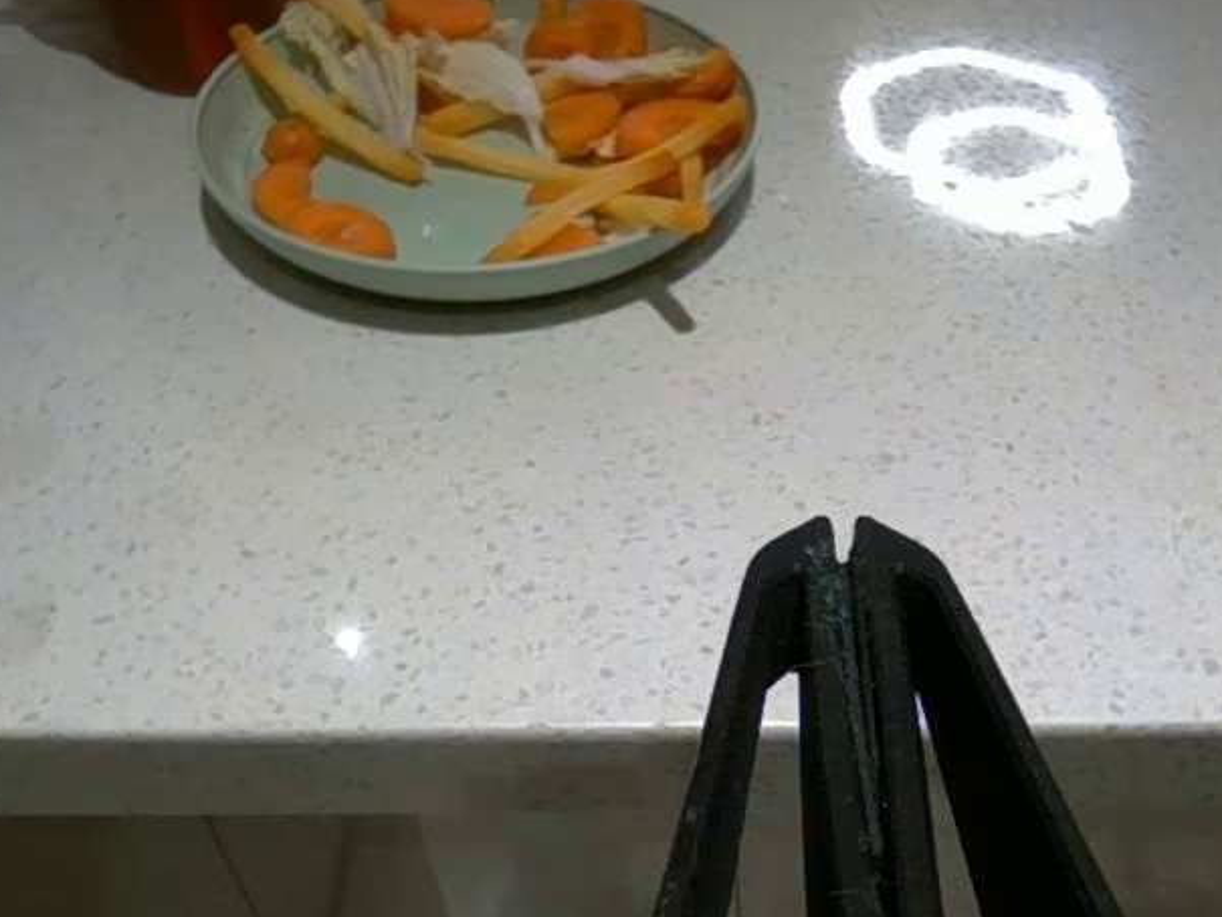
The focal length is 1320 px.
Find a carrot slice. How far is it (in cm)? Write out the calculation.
Position in the image: (429, 3)
Opposite edges: (382, 6), (491, 6)
Size in pixels = 491 - 382 = 109 px
Actual size ≈ 4.0 cm
Depth = focal length · actual size / size in pixels = 1320 · 4.0 / 109 = 48.4 cm
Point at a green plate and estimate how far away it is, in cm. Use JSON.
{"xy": [455, 215], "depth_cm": 44.7}
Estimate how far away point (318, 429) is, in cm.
38.9
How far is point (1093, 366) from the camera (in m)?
0.422
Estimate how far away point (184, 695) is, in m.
0.325
